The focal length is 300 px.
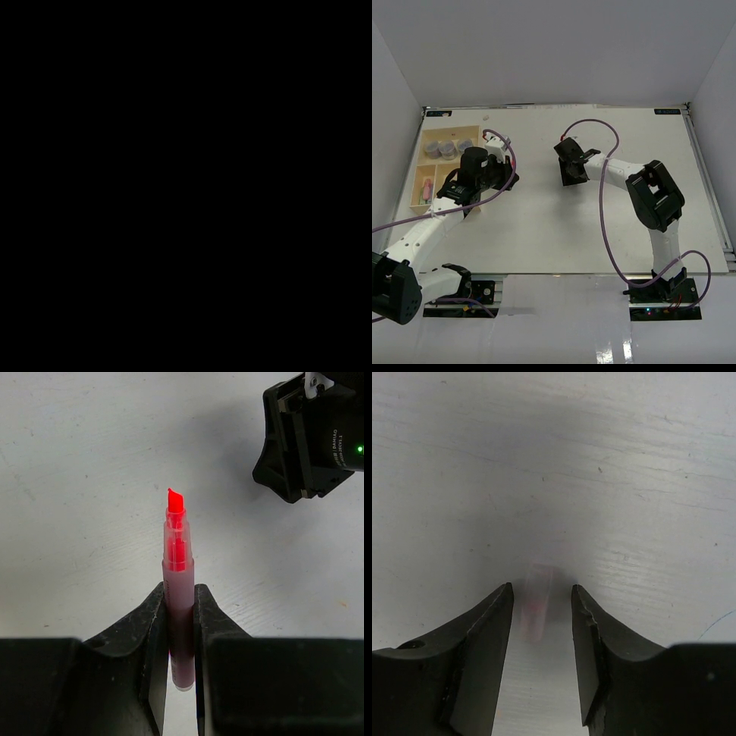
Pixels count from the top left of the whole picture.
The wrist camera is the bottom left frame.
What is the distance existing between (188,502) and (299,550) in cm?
14.1

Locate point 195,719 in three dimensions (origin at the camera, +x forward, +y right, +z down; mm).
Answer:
(293, 14, 164)

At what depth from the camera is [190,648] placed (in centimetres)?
12.3

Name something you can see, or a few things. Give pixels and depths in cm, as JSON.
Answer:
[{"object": "pink highlighter", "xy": [176, 562], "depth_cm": 9.8}]

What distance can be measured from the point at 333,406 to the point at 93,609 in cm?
26.2

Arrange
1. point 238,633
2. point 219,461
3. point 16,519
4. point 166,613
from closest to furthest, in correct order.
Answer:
point 238,633, point 166,613, point 16,519, point 219,461

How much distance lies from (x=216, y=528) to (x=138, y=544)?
0.085 metres

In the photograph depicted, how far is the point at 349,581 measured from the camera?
35.3cm

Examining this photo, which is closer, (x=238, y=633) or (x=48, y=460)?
(x=238, y=633)

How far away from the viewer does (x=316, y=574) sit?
34.4cm

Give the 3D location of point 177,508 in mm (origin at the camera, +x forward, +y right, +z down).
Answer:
(87, -1, -13)

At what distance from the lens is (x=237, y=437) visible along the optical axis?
13.41 inches

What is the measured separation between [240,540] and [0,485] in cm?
24.0

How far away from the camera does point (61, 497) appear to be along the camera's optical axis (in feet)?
0.949

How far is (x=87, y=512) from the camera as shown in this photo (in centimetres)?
29.3

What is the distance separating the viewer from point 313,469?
0.790 ft

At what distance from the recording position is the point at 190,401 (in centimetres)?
33.2

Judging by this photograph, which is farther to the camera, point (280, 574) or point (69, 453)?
point (280, 574)
